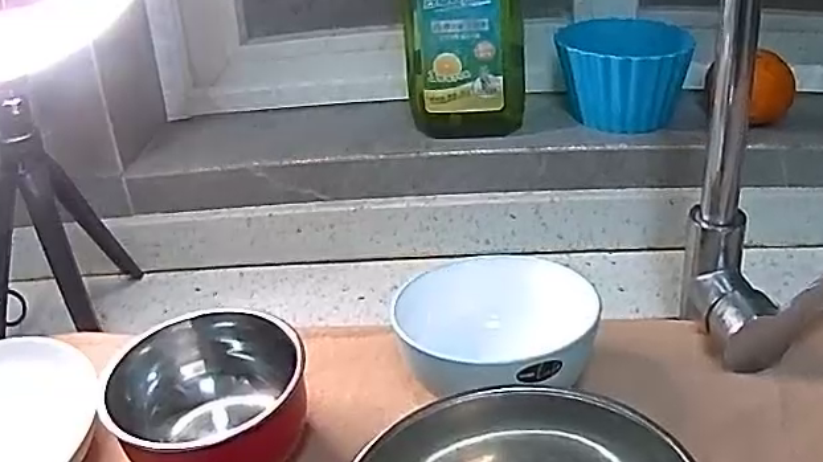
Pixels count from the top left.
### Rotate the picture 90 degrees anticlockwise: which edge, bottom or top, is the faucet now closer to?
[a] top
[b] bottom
a

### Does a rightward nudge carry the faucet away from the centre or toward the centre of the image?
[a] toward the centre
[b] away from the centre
b

